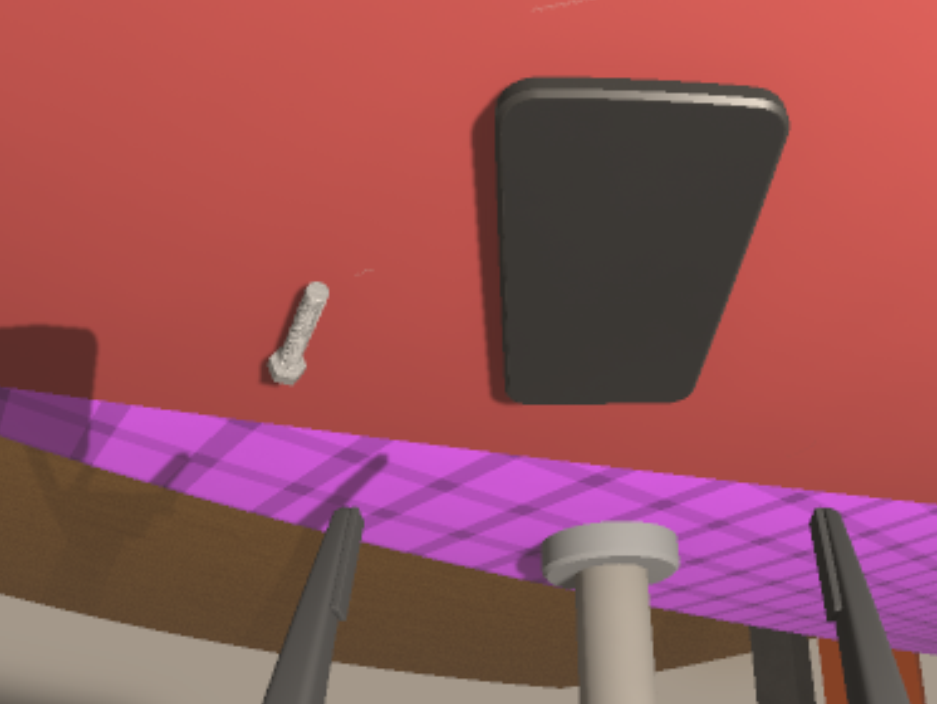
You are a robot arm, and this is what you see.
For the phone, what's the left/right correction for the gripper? It comes to 1.1 centimetres right.
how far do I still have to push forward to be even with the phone 10.5 centimetres in the pointing direction.
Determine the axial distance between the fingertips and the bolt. Approximately 10.5 centimetres.
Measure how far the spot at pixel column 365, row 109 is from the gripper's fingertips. 11.8 centimetres.
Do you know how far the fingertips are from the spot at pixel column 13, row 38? roughly 18.0 centimetres
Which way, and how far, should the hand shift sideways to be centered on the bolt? 9.1 centimetres left.
